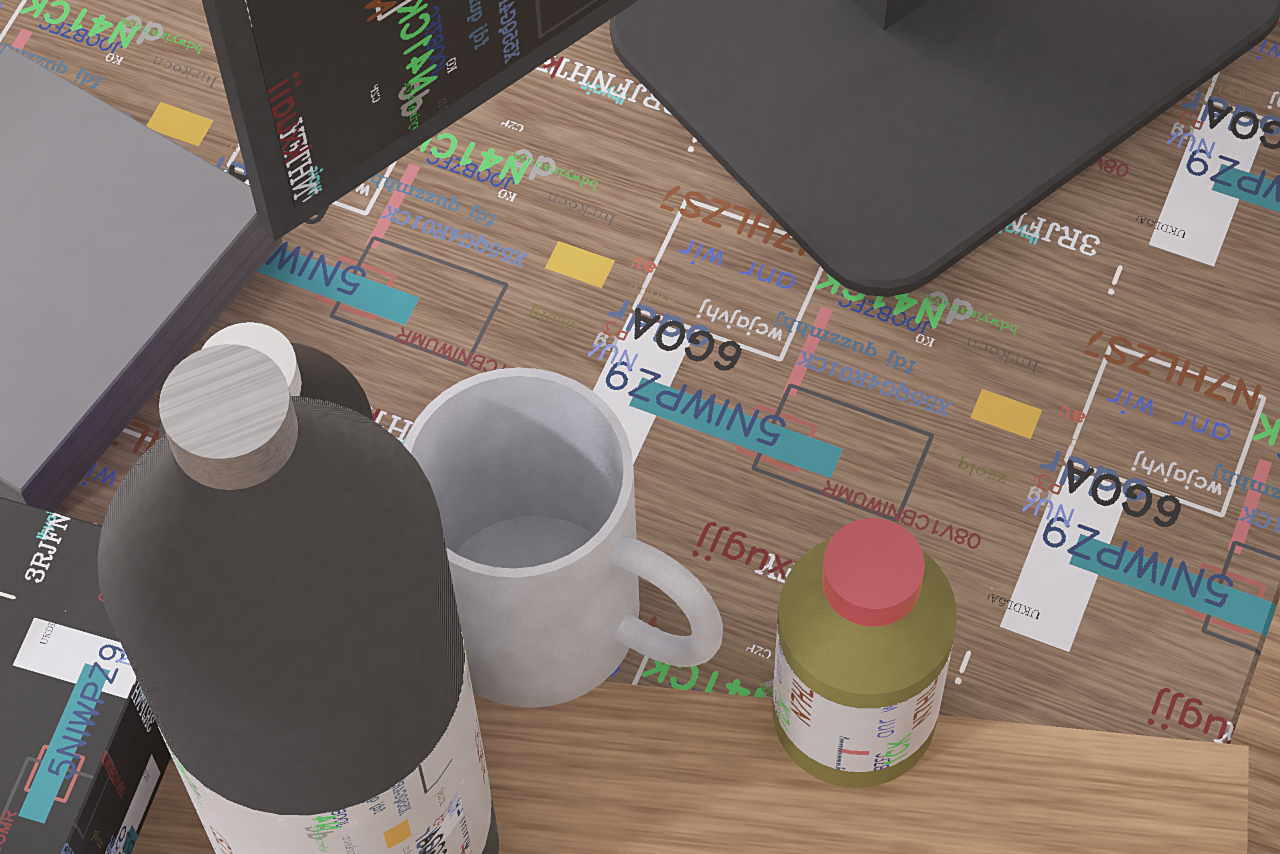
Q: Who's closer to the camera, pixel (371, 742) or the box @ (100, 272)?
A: Pixel (371, 742).
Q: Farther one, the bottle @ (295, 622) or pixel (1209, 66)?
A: Pixel (1209, 66).
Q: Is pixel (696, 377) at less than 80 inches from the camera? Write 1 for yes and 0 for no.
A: 1
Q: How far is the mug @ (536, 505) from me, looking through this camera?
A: About 37.9 inches.
